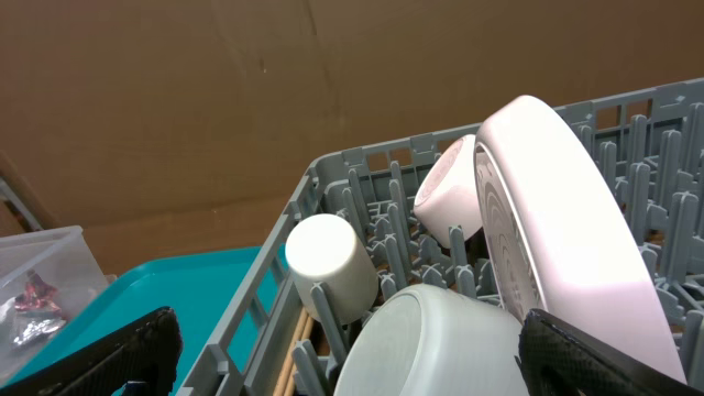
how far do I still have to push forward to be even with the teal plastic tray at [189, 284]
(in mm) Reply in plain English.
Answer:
Moving straight along its axis, the tool tip reaches the level of the teal plastic tray at [189, 284] after 312 millimetres.
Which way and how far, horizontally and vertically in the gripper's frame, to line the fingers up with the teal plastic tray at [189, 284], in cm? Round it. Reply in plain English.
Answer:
In gripper coordinates, pointing the fingers straight at the teal plastic tray at [189, 284] calls for a shift of 22 centimetres left and 23 centimetres down.
